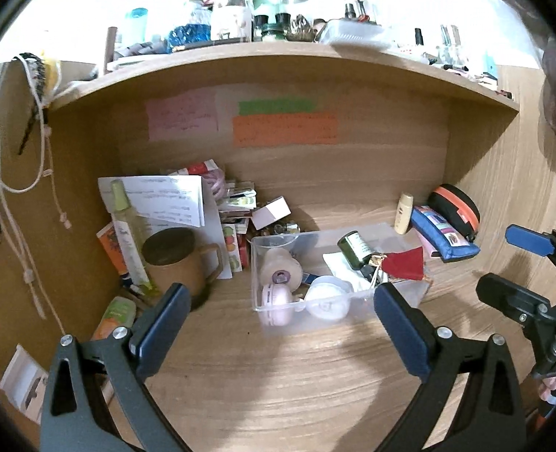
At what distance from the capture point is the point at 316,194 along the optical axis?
46.3 centimetres

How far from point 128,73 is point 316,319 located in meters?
0.37

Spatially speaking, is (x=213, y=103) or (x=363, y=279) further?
(x=213, y=103)

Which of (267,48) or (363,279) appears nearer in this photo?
(267,48)

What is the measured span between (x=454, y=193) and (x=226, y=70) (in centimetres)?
48.1

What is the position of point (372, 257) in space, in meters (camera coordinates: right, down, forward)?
(0.139, 0.046, 0.311)

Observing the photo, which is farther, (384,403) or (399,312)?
(384,403)

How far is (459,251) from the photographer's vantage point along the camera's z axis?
332 mm

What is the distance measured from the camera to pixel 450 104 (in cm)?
36.0

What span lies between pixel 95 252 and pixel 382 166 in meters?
0.58

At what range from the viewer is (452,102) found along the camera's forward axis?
1.156 feet

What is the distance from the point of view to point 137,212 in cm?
29.6

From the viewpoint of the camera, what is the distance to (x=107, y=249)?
0.31 meters

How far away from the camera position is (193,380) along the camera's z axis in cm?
22.2

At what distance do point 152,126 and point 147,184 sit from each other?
17.2 cm

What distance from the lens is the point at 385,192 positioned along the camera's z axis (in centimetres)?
47.1

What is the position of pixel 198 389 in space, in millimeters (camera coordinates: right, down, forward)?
(-100, 202, 211)

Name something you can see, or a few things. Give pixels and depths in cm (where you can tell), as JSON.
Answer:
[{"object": "blue pouch", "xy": [443, 237], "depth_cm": 35.4}, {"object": "clear bin", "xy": [410, 294]}, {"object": "brown mug", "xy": [176, 263], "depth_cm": 28.2}]
